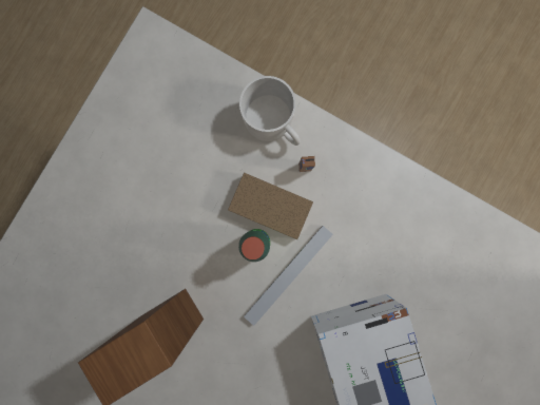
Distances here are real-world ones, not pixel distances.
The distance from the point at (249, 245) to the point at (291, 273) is 14.2cm.
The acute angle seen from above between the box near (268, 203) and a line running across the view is 23 degrees.
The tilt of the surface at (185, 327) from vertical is 0 degrees.
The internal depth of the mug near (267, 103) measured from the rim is 7.4cm.
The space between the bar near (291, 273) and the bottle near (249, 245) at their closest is 4.1cm.
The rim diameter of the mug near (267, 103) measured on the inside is 7.8cm.
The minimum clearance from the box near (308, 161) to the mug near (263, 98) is 2.3cm.
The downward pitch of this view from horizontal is 88 degrees.
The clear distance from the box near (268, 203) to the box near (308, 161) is 3.9cm.
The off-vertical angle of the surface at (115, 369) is 90 degrees.
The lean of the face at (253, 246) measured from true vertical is 90 degrees.
